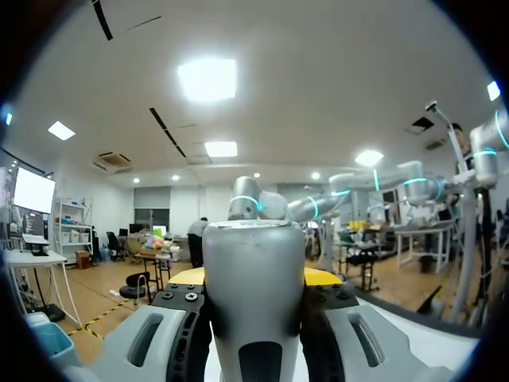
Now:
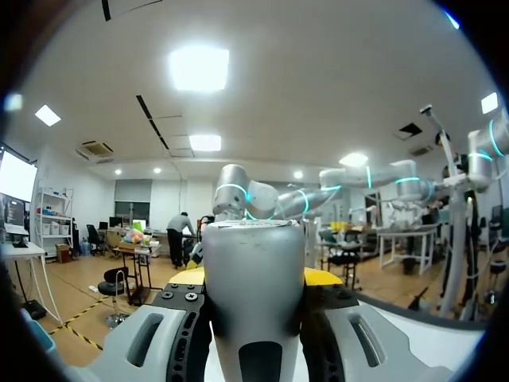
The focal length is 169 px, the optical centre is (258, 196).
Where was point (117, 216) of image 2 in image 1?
[137, 222]
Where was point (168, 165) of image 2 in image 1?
[185, 172]
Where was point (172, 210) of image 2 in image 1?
[192, 215]
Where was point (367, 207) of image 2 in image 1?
[385, 205]
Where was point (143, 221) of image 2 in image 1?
[163, 227]
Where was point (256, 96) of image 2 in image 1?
[267, 102]
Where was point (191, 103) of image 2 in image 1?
[203, 112]
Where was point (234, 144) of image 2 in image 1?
[249, 149]
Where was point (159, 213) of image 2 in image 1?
[179, 219]
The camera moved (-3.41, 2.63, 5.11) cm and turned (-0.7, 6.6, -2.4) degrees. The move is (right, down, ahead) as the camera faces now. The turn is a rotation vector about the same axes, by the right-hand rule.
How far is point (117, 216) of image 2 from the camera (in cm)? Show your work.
In image 1: (137, 222)
Lens distortion: too large to triangulate
Estimated depth ≈ 390.0 cm
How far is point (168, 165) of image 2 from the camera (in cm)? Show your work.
In image 1: (185, 172)
Lens distortion: too large to triangulate
Estimated depth ≈ 384.0 cm
